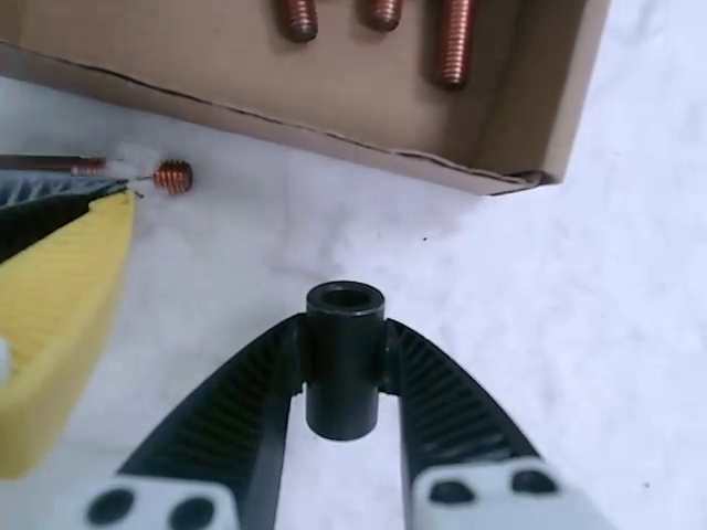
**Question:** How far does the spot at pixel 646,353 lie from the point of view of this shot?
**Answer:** 158 millimeters.

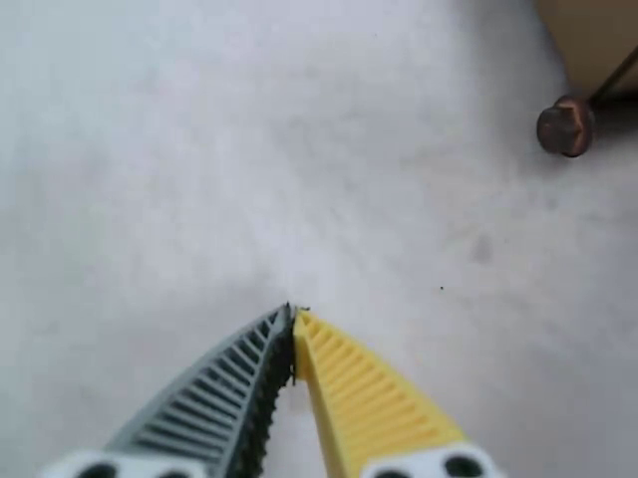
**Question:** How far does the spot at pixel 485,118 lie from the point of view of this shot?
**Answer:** 164 millimeters.

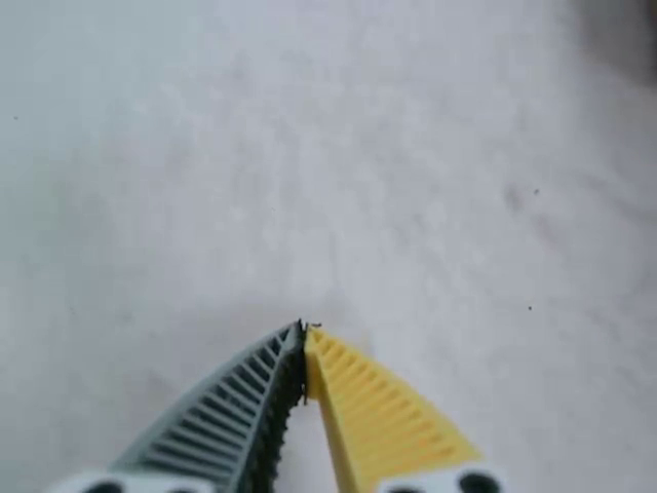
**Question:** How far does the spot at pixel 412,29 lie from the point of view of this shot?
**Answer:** 175 millimeters.

